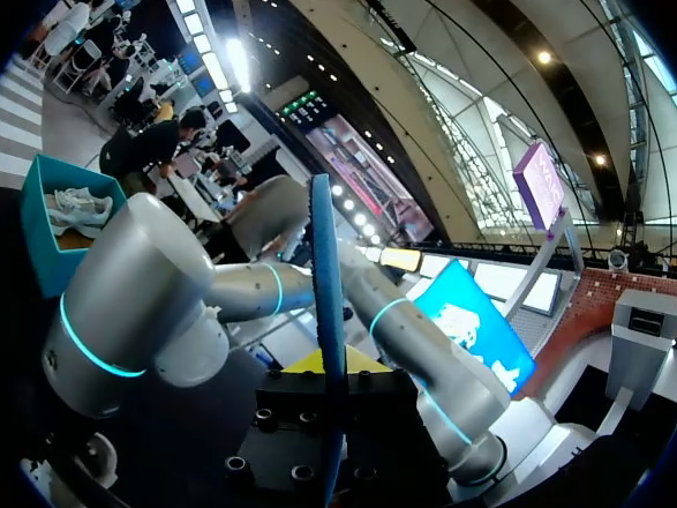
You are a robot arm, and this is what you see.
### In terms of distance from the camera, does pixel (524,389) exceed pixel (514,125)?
No.

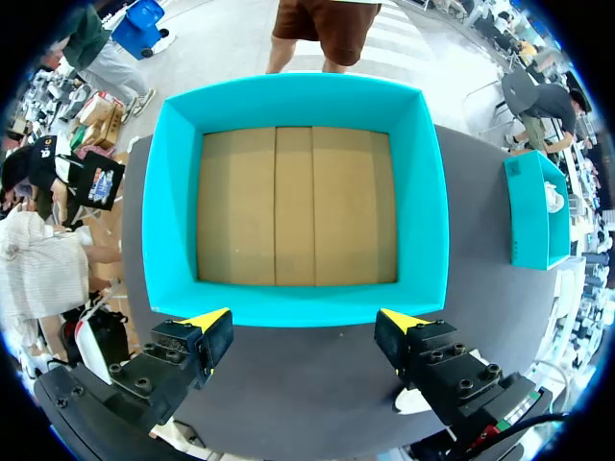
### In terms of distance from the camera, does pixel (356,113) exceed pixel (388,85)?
Yes.

